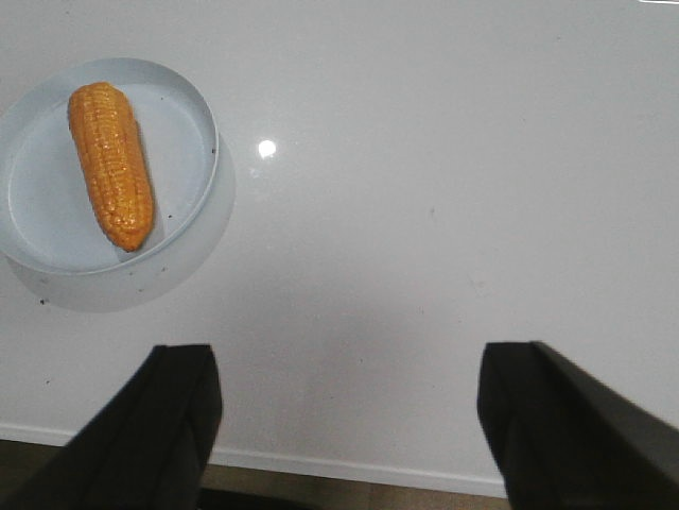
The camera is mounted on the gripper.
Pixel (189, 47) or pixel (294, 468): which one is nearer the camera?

pixel (294, 468)

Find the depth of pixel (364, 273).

about 36.8 cm

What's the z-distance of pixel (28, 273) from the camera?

about 38.6 cm

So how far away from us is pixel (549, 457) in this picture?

about 7.9 cm

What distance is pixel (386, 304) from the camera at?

about 35.9 cm

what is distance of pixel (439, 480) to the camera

about 31.6 cm

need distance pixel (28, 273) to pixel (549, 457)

about 40.0 cm

